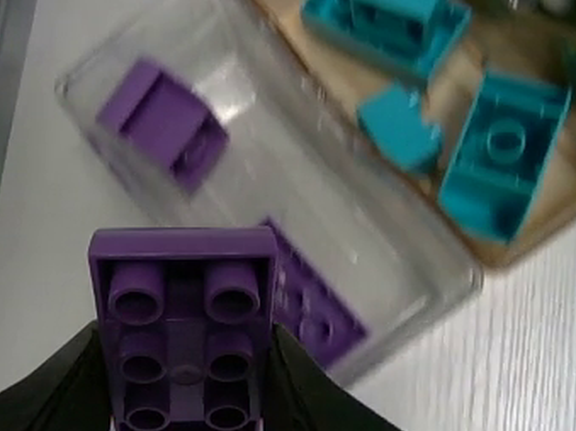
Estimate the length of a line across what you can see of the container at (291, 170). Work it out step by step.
Actual span ≈ 16.9 cm
Edge pixels: (125, 27), (403, 339)
Apparent span = √((403 - 125)² + (339 - 27)²) = 418 px
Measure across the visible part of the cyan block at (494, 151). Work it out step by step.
Actual span ≈ 3.2 cm
Edge pixels: (460, 138), (544, 171)
Apparent span = √((544 - 460)² + (171 - 138)²) = 90 px
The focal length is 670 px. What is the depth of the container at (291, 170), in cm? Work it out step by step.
Distance = focal length × actual span / apparent span = 670 × 16.9 / 418 = 27.1 cm
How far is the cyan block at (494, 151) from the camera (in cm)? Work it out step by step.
Distance = focal length × actual span / apparent span = 670 × 3.2 / 90 = 23.8 cm
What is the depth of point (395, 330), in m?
0.28
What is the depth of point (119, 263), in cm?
11.8
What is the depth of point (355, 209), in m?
0.29
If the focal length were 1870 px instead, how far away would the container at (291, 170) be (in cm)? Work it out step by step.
Distance = focal length × actual span / apparent span = 1870 × 16.9 / 418 = 75.6 cm
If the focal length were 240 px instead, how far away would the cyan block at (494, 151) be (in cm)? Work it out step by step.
Distance = focal length × actual span / apparent span = 240 × 3.2 / 90 = 8.5 cm
